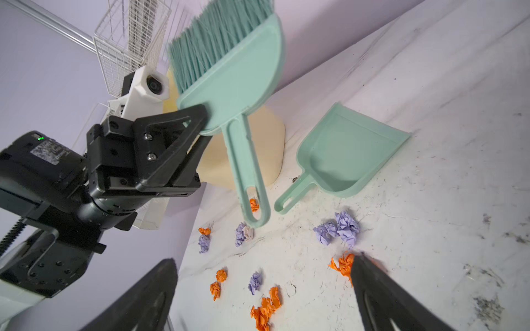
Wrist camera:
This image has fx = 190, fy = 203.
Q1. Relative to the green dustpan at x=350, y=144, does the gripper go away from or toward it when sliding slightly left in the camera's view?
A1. away from

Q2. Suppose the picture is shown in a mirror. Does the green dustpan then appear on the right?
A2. no

